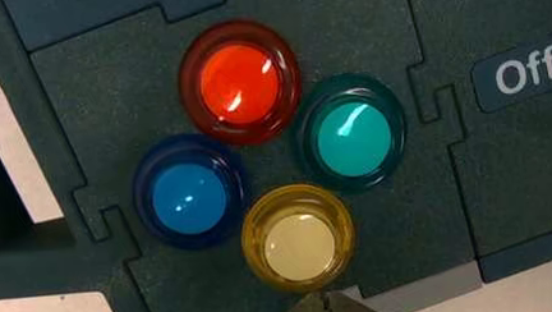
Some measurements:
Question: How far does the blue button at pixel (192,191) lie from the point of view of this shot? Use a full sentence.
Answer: Relative to the camera, the blue button at pixel (192,191) sits at a depth of 15.1 centimetres.

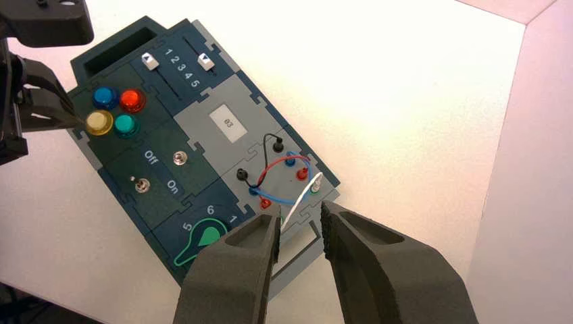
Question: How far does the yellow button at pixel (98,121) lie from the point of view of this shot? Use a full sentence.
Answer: Relative to the camera, the yellow button at pixel (98,121) sits at a depth of 34.9 centimetres.

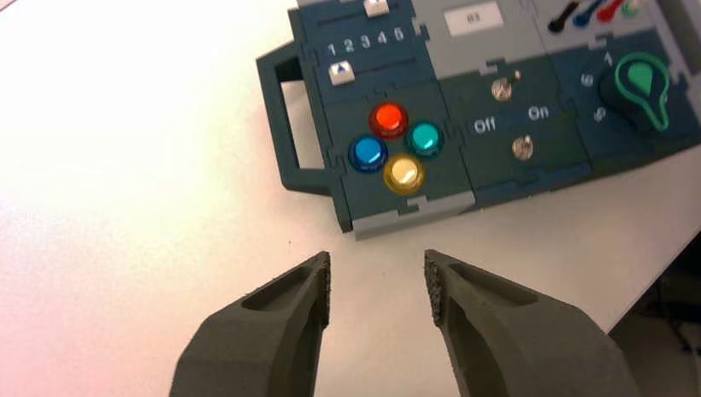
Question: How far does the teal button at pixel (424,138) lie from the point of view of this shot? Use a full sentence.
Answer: Relative to the camera, the teal button at pixel (424,138) sits at a depth of 29.8 centimetres.

